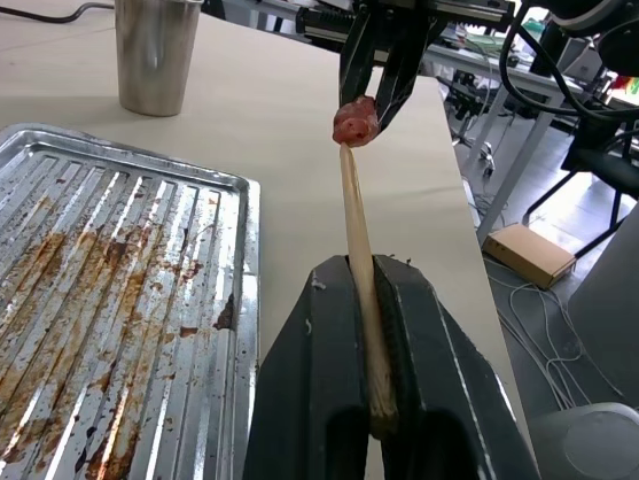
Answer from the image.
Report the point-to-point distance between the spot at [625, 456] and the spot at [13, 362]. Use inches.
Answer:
Around 14.5 inches.
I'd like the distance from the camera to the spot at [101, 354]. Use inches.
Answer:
It's about 6.2 inches away.
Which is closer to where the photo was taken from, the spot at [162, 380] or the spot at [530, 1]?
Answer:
Pretty sure it's the spot at [162, 380].
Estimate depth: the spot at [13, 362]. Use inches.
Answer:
I'd estimate 5.8 inches.
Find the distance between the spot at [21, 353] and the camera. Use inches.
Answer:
5.9 inches.
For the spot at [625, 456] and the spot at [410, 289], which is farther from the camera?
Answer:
The spot at [625, 456] sits farther back.
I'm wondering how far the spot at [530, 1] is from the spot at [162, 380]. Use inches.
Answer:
approx 12.0 inches
